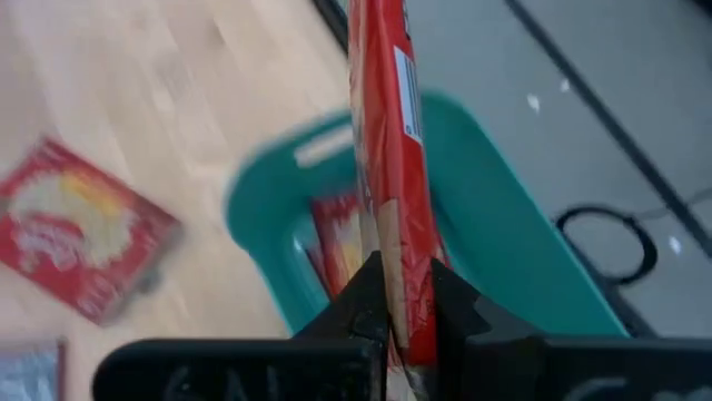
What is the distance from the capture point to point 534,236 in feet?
0.780

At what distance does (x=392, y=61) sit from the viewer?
0.283 ft

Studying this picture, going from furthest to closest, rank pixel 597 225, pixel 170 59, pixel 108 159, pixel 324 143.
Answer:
pixel 597 225
pixel 170 59
pixel 108 159
pixel 324 143

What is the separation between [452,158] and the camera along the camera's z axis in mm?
289

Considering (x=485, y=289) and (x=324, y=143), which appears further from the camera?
(x=485, y=289)

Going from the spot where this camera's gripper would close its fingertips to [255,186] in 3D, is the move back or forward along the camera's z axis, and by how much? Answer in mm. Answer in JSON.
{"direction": "forward", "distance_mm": 135}

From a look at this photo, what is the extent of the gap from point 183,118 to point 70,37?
15.8cm

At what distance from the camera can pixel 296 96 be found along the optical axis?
0.377 metres

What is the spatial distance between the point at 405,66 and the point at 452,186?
0.766 ft

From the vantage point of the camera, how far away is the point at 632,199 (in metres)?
1.258

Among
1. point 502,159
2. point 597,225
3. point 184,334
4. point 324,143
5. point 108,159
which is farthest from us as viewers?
point 597,225

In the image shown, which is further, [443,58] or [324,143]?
[443,58]

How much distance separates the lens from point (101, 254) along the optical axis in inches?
11.94

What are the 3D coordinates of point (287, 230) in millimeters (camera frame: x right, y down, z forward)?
(-63, 24, 324)

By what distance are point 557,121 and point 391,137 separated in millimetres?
1471

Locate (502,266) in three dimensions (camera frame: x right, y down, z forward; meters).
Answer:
(0.118, 0.052, 0.294)

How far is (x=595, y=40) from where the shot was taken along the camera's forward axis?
4.768 feet

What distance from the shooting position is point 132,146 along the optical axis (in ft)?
1.140

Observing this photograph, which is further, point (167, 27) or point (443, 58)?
point (443, 58)

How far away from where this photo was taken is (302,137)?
241 mm

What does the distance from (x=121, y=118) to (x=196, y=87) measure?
78 mm

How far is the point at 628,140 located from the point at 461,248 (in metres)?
1.371

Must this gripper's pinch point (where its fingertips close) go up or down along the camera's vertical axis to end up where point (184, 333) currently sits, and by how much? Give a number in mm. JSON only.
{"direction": "down", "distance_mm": 91}

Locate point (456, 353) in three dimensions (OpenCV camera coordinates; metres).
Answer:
(0.017, 0.025, 0.060)

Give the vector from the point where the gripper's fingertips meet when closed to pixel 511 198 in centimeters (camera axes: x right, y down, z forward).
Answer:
(9.3, -2.1, 13.5)

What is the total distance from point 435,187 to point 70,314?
1.084 feet

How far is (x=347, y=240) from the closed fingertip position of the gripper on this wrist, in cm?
21.5
